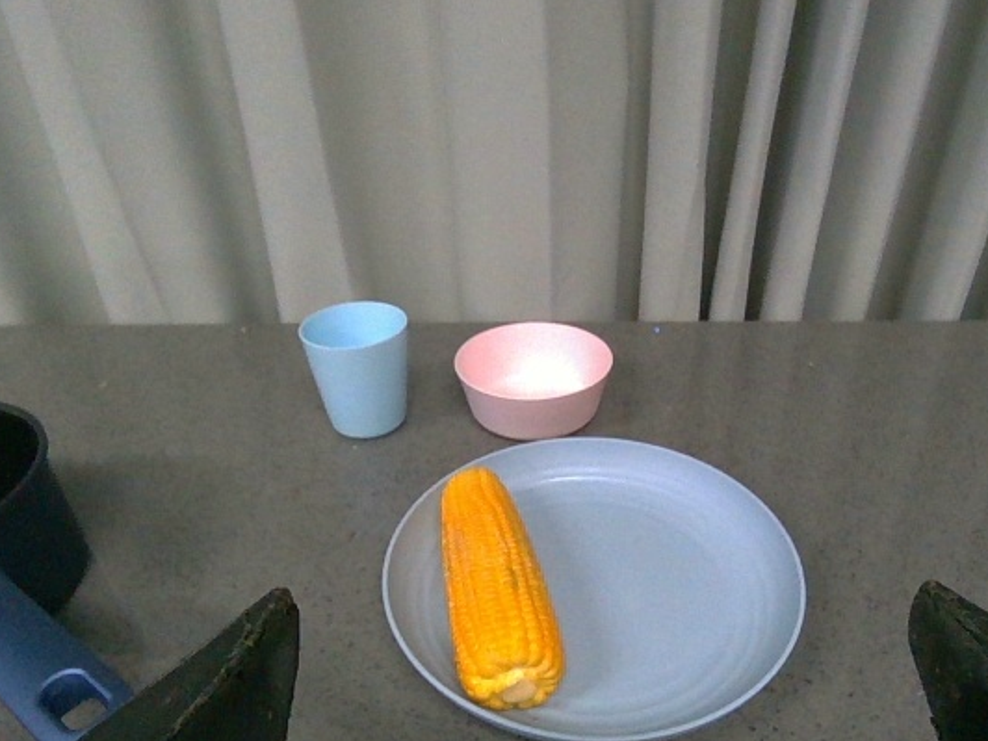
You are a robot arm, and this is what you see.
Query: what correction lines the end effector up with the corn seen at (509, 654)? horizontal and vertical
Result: Left: 0.9 inches; down: 7.1 inches
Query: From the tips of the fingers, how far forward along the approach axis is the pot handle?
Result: 4.7 inches
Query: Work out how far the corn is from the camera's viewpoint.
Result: 13.0 inches
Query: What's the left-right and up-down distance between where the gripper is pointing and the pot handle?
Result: Left: 7.9 inches; down: 5.4 inches
